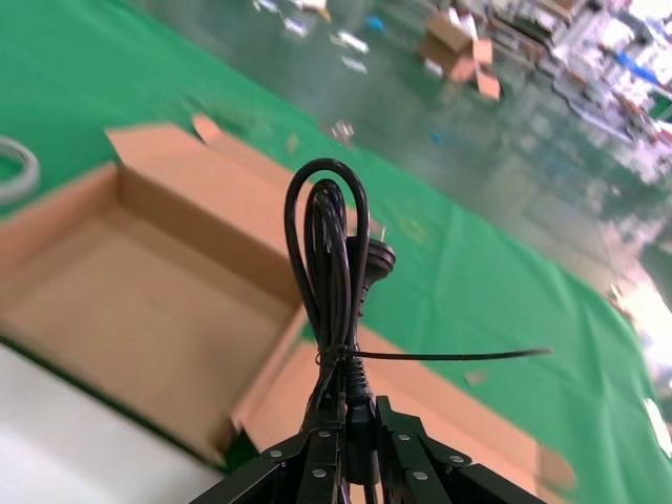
Prompt: Report the depth value at the empty box at 137,293. If something is missing from the image, reply 'null'.
Response: 14.9 inches

Prompt: depth from camera for pixel 420,211
Response: 27.3 inches

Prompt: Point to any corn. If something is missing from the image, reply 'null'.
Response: null

Prompt: Pixel 46,273 or pixel 440,360, which one's closer?
Response: pixel 46,273

